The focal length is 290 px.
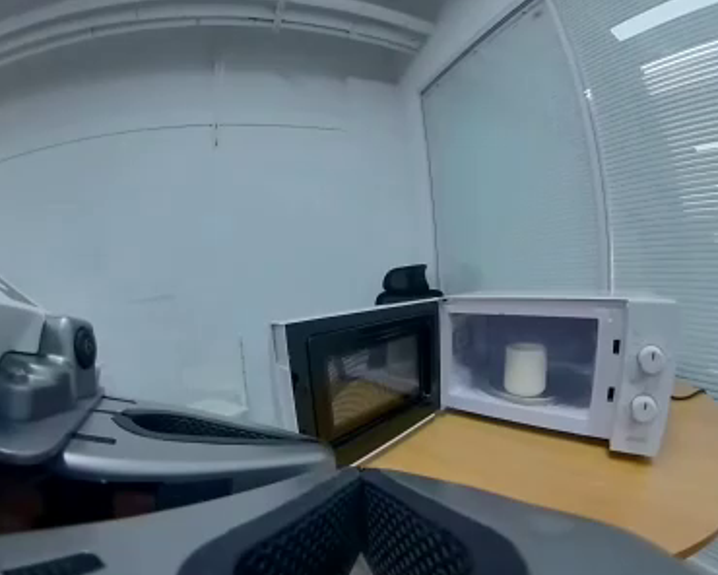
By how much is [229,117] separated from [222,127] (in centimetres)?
9.4

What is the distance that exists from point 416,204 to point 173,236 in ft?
5.59

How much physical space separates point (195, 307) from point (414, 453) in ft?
5.63

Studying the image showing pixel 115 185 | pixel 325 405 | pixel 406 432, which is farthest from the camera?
pixel 115 185

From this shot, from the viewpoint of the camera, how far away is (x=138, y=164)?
1.66 metres

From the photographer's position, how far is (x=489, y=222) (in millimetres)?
1584

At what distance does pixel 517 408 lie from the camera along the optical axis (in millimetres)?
507

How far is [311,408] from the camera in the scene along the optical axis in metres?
0.38

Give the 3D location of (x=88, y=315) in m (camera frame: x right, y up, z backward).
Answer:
(-1.733, -0.118, -1.486)

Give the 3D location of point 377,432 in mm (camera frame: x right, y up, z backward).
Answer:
(33, -254, -475)

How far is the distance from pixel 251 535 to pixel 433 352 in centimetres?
58.1

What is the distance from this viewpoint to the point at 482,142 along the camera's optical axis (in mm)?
1566

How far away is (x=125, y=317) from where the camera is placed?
1572 mm

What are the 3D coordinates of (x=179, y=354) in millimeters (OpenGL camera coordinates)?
(-1154, -400, -1672)

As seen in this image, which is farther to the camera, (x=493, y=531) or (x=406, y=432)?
(x=406, y=432)

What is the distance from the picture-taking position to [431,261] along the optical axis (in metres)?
2.10

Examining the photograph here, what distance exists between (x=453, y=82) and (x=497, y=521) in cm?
224.0

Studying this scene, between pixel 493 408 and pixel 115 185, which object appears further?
pixel 115 185

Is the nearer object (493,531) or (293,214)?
(493,531)

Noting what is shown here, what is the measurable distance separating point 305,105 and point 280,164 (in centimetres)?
53.4

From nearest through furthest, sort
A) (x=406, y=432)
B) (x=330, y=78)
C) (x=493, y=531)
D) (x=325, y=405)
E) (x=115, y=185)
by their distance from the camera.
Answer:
1. (x=493, y=531)
2. (x=325, y=405)
3. (x=406, y=432)
4. (x=115, y=185)
5. (x=330, y=78)

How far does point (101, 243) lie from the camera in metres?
1.55

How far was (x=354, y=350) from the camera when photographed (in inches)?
17.75
